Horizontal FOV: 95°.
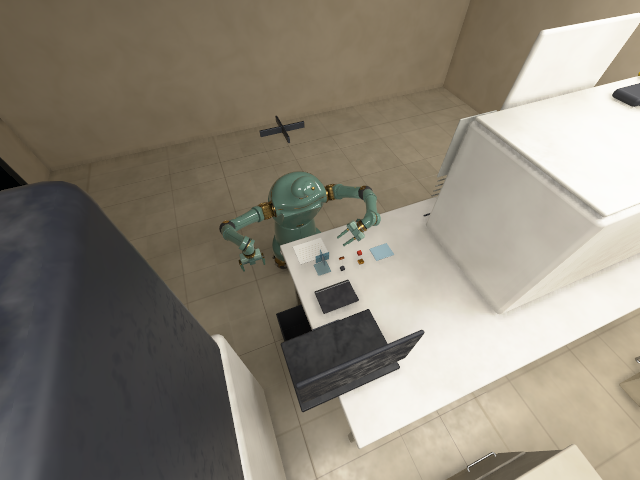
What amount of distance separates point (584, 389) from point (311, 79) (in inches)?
165.65

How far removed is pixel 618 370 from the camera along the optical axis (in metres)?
2.186

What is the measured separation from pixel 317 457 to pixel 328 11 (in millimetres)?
4321

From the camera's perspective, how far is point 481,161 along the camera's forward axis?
1.431 m

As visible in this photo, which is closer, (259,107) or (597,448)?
(597,448)

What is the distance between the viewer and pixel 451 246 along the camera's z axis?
1.840 meters

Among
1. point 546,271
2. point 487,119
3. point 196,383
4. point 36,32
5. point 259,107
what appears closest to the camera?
point 196,383

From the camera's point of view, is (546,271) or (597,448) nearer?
(546,271)

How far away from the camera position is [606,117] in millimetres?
1387

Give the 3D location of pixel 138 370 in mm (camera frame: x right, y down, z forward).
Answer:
(-296, 213, 482)

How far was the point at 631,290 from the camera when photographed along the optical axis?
173.1 cm

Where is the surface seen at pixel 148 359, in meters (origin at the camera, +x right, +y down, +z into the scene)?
(-0.307, 0.214, 0.528)

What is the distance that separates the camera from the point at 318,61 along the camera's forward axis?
3.801 metres

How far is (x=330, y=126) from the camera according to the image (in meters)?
4.153

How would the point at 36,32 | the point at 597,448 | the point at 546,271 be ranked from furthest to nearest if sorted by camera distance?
the point at 36,32 > the point at 597,448 > the point at 546,271

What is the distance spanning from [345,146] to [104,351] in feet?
12.398

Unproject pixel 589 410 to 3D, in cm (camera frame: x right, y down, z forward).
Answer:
(185.5, 117.3, 203.0)

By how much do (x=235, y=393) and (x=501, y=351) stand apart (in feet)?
4.330

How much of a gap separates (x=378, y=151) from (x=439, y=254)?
227.4cm

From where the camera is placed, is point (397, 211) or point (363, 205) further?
point (363, 205)

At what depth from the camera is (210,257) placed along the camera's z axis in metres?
2.811

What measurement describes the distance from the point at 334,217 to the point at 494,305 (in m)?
1.789

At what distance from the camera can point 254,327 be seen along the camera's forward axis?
239.4 centimetres
